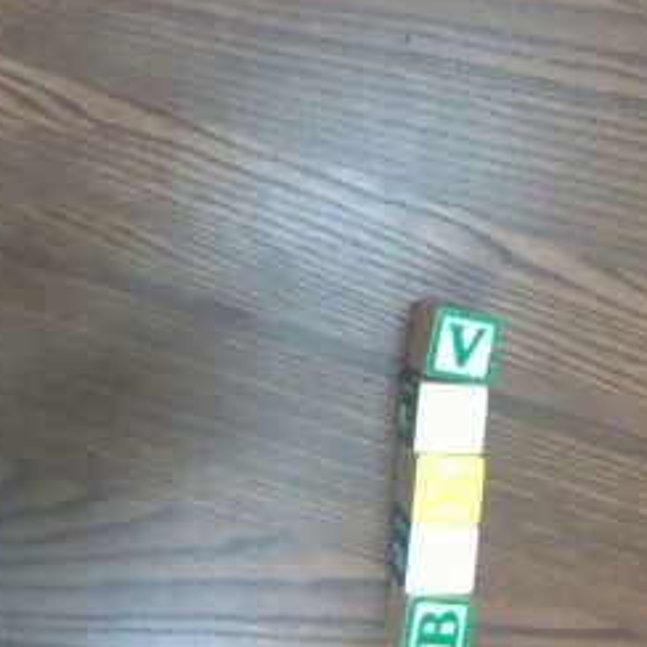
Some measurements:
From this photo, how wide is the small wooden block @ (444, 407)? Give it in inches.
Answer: About 1.4 inches across.
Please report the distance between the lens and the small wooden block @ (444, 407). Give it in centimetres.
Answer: Estimated at 36.5 centimetres.
